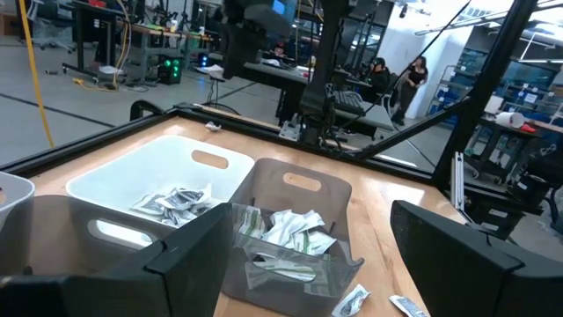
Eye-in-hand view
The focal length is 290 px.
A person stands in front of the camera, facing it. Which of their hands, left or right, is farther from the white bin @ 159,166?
left
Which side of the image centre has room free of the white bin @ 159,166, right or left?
right
